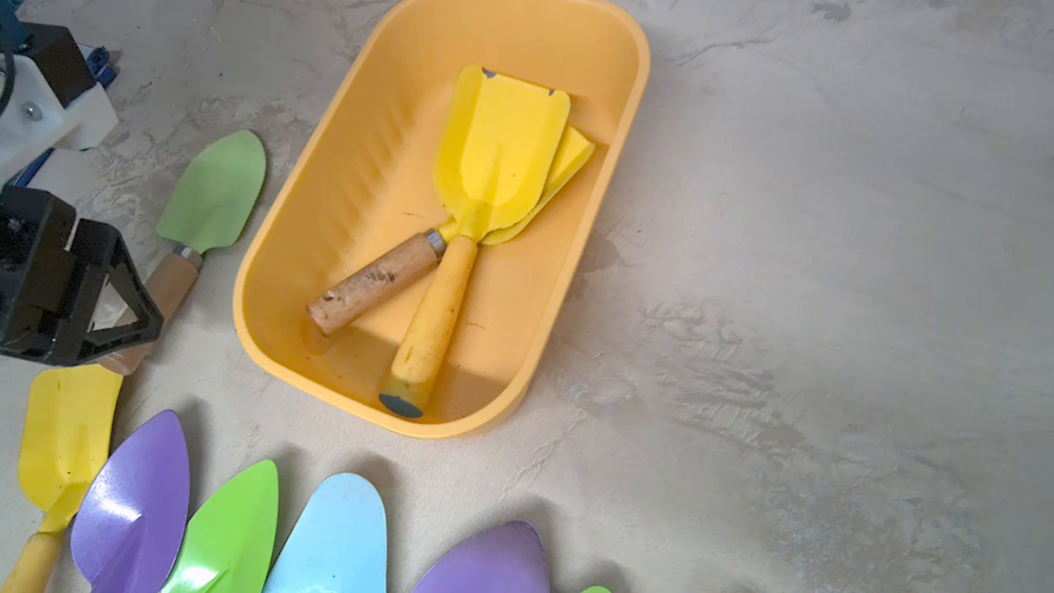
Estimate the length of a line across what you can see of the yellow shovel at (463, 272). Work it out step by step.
Physical span ≈ 18.8 cm
Endpoints: (432, 388), (517, 79)
Span in the image = √((517 − 432)² + (388 − 79)²) = 320 px
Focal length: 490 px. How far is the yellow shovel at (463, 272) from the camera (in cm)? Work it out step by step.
Depth = focal length × physical span ÷ span in the image = 490 × 18.8 ÷ 320 = 28.8 cm
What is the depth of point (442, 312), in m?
0.27
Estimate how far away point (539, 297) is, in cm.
29.4
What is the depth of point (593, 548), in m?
0.25
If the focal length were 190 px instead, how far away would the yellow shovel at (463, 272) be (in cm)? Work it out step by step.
Depth = focal length × physical span ÷ span in the image = 190 × 18.8 ÷ 320 = 11.2 cm
